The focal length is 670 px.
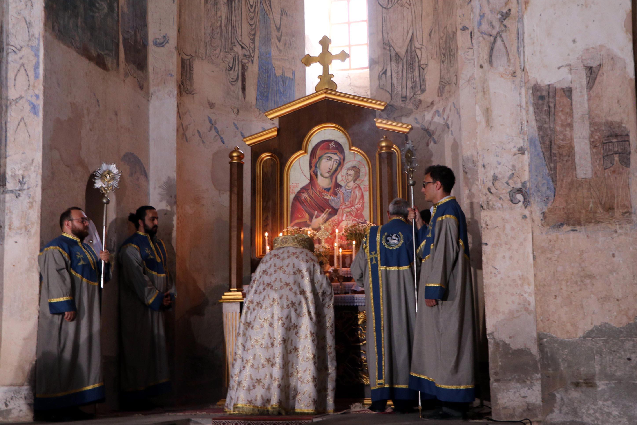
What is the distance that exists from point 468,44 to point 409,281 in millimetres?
3626

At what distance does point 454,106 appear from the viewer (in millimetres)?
8822

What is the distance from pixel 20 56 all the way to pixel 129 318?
298 cm

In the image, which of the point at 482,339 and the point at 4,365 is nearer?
the point at 4,365

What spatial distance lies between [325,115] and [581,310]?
4514 millimetres

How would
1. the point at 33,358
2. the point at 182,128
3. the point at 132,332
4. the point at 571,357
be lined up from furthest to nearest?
the point at 182,128 > the point at 132,332 > the point at 33,358 > the point at 571,357

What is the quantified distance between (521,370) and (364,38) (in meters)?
7.27

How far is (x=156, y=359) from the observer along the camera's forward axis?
24.5 ft

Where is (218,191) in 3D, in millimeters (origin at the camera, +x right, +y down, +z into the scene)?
(-1454, -309, 9643)

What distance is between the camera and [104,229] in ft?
21.5

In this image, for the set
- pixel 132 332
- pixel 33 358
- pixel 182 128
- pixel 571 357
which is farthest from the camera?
pixel 182 128

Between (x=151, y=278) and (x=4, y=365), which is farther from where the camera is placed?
(x=151, y=278)

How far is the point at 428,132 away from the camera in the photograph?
9392 mm

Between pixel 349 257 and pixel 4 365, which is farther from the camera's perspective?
pixel 349 257

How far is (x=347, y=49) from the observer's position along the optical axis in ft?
36.3

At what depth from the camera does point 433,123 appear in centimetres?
934

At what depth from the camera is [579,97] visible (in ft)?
17.1

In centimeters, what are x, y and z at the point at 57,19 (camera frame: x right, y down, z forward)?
(-272, -202, 694)

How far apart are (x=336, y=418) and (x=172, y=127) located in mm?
4893

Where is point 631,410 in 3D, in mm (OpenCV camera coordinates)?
(2253, 1423, 4776)

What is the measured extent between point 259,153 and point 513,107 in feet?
13.2

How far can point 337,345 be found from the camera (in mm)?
7274

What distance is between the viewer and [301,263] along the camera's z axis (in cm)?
615
